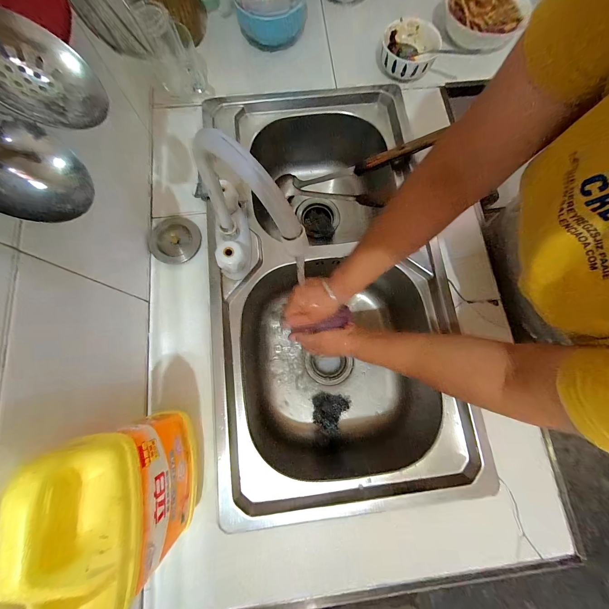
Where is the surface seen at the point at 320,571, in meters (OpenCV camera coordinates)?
(0.024, 0.391, 0.379)

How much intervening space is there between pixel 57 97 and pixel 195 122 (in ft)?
1.16

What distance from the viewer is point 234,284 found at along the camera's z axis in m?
0.44

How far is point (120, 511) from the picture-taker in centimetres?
21.9

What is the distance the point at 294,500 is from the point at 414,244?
41.3 cm

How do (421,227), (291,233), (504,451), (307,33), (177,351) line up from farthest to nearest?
(307,33) > (504,451) > (177,351) > (421,227) > (291,233)

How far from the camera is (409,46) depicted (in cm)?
51.4

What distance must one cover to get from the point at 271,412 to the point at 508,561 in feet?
1.39

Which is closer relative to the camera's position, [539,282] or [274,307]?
[539,282]

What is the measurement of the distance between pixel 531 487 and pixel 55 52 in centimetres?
82.9

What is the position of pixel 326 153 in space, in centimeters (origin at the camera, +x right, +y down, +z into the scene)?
(5.3, -35.9, 61.7)

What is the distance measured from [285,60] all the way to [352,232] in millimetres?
414

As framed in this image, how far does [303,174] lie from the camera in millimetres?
656

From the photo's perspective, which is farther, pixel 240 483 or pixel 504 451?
pixel 504 451

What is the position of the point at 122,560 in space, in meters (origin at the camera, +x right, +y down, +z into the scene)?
(-0.149, 0.209, 0.212)

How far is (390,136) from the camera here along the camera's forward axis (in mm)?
584

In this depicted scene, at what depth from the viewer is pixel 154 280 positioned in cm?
43.6

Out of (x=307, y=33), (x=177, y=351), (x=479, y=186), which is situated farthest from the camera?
(x=307, y=33)

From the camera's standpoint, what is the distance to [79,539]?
0.19m

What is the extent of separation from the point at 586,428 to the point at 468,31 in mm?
724

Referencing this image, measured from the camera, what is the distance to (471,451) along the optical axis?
402mm

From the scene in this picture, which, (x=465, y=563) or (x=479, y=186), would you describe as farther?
(x=465, y=563)

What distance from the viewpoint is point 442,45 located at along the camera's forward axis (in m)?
0.52
